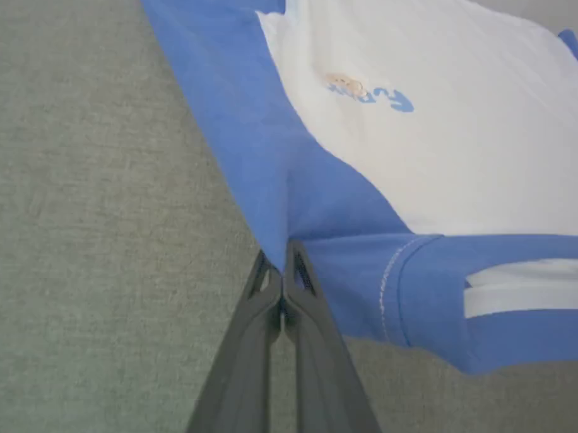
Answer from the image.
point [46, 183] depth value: 0.14 metres
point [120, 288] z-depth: 0.14 metres
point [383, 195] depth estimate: 0.17 metres
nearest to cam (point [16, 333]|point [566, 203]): point [16, 333]
